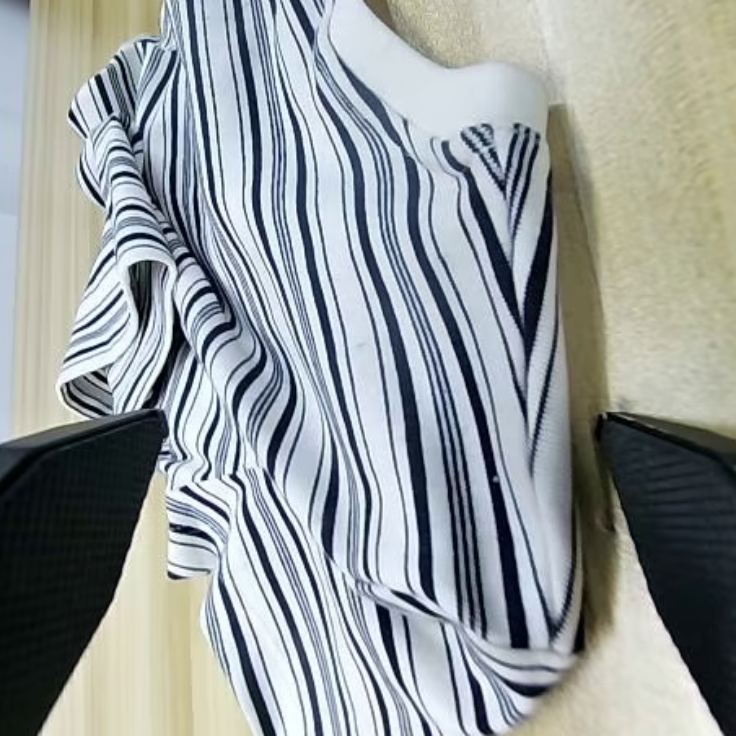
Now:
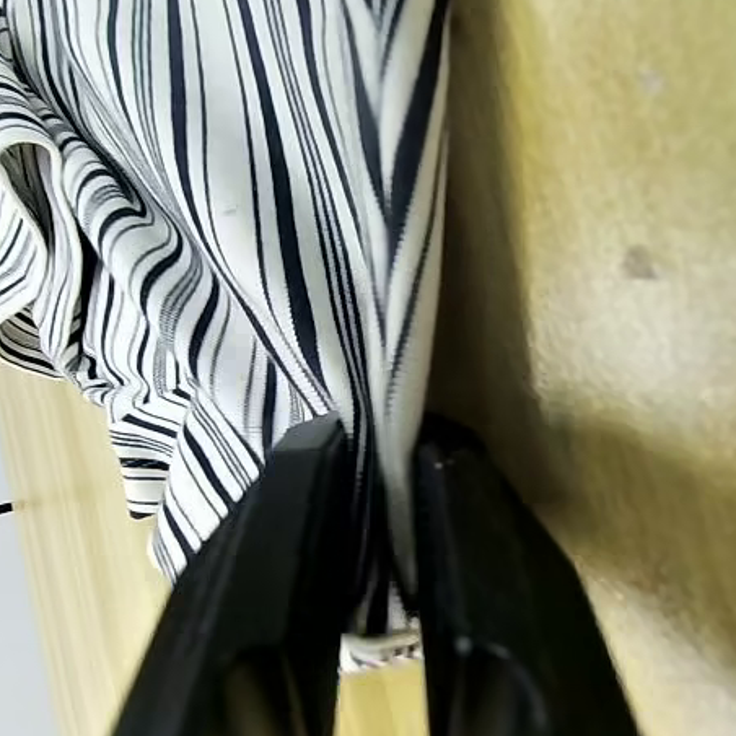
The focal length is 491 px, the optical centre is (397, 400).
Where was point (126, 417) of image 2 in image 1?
[183, 488]
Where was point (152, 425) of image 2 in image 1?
[204, 500]
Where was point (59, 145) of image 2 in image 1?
[176, 261]
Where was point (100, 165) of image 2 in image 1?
[207, 282]
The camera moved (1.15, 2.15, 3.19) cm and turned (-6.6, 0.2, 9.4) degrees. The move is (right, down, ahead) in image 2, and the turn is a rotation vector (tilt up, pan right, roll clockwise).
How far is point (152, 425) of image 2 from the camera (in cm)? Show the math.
Match in image 1: (204, 500)
Lens distortion: small
Without the rotation = (204, 500) rotated by (6.6, -0.2, -9.4) degrees = (220, 472)
Disparity in x = 220 − 152 = 68 px
Pixels from centre = 220 − 397 = -177 px
Depth = (focal length × move right − pixels from centre × move ahead) / disparity = (491 × 1.15 − (-177) × 3.19) / 68 = (564.65 − (-564.63)) / 68 = 1129.28 / 68 = 16.6 cm
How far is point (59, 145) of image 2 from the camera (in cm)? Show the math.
Match in image 1: (176, 261)
Lens distortion: small
Without the rotation = (176, 261) rotated by (6.6, -0.2, -9.4) degrees = (141, 238)
Disparity in y = 238 − 145 = 93 px
Pixels from centre = 238 − 400 = -162 px
Depth = (focal length × move down − pixels from centre × move ahead) / disparity = (491 × 2.15 − (-162) × 3.19) / 93 = (1055.65 − (-516.78)) / 93 = 1572.43 / 93 = 16.9 cm
